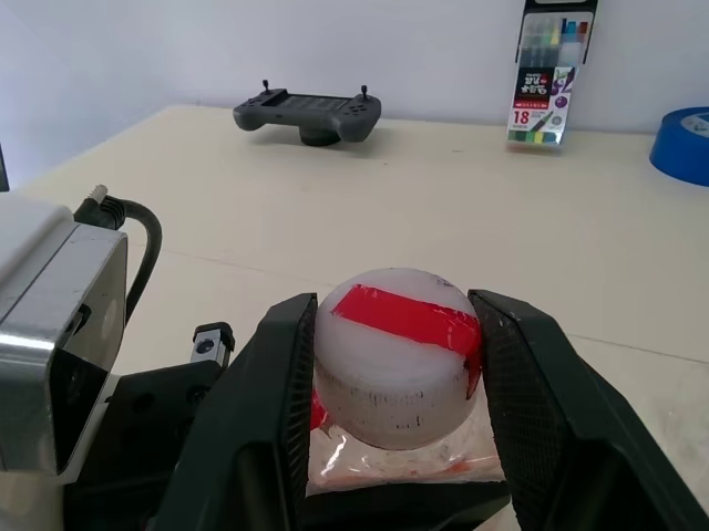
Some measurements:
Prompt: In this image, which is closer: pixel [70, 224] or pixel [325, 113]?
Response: pixel [70, 224]

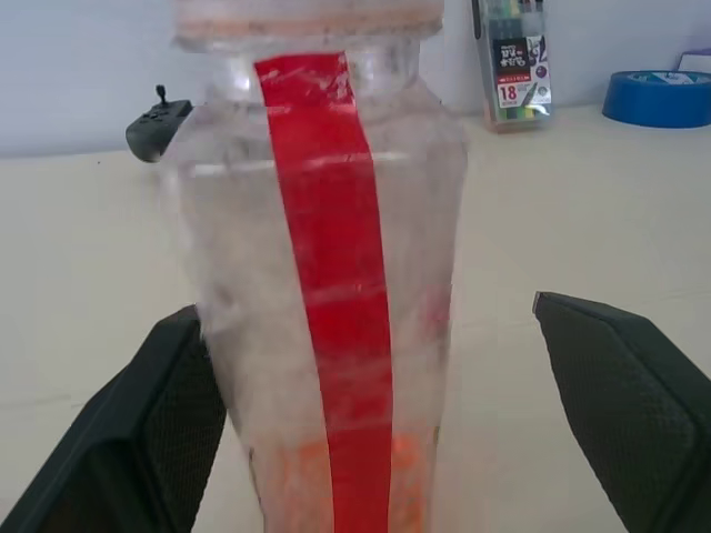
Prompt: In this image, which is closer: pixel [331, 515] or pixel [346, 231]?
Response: pixel [346, 231]

